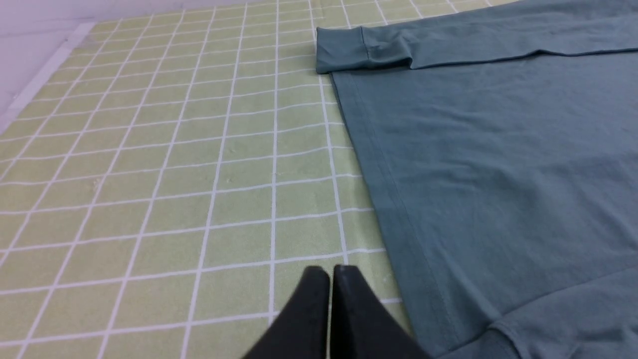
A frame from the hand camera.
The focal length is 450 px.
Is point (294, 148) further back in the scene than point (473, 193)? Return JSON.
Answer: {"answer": true}
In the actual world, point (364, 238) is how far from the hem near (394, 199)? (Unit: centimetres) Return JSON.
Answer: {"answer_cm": 4.3}
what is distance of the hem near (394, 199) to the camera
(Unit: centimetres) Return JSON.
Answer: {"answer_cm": 32.6}
